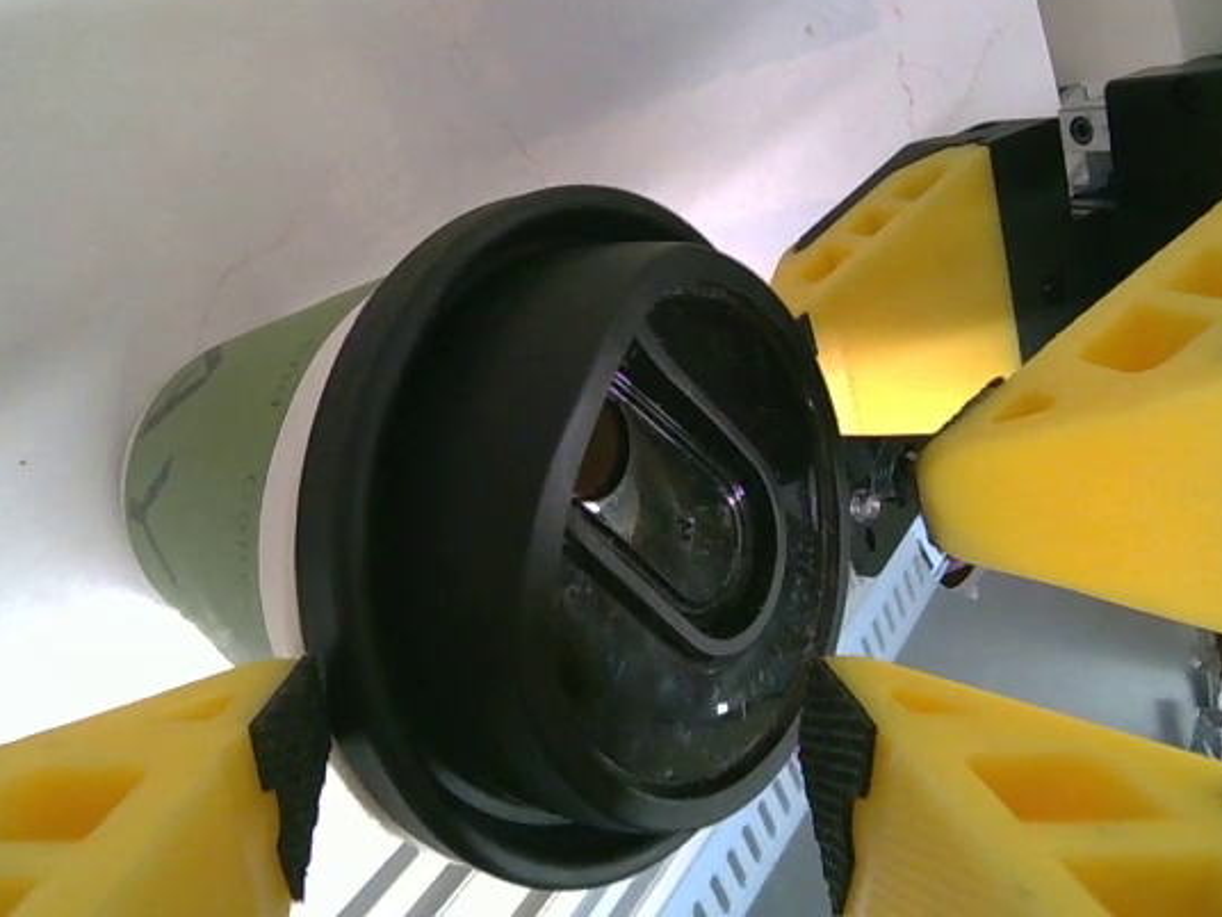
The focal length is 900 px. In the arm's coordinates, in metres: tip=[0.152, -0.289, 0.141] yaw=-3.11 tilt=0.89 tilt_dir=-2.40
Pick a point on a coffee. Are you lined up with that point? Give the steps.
Coffee: at (566, 623)
Going straight down, the gripper lands at: (561, 702)
Gap right in the image ≈ 0.002 m
Gap up in the image ≈ 0.008 m
Image right, in the arm's axes = (cos(yaw), sin(yaw)) = (cos(-3.11), sin(-3.11)) = (-1.000, -0.032)
Image up, in the arm's axes = (-sin(yaw), cos(yaw)) = (0.032, -1.000)
Move = gap right × image right + gap up × image up = 0.002 × (-1.000, -0.032) + 0.008 × (0.032, -1.000) = (-0.002, -0.008) m
Target = tip + move = (0.152, -0.289) + (-0.002, -0.008) = (0.150, -0.297) m
Length of the move = √((-0.002)² + (-0.008)²) = 0.008 m
Lined up (within 0.02 m)? 0.008 < 0.02, so yes
